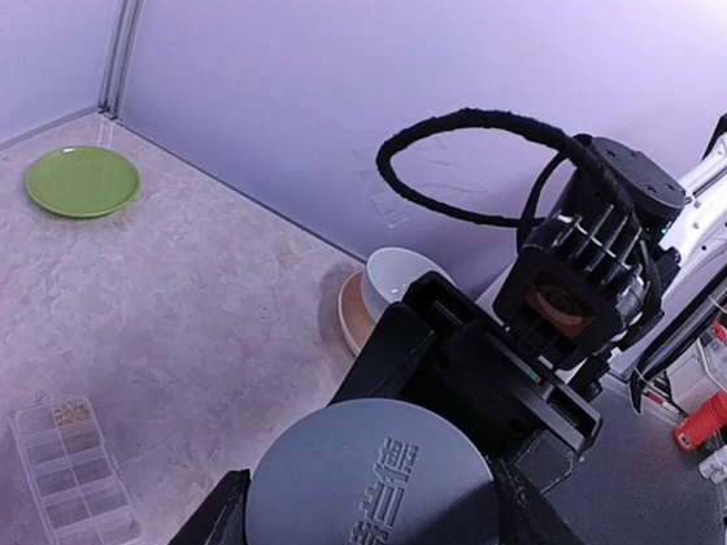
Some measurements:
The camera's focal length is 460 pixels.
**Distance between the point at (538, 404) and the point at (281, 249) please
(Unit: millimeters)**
457 mm

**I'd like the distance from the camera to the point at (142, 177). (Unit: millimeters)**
560 mm

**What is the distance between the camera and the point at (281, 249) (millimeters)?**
574 mm

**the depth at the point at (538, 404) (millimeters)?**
155 mm

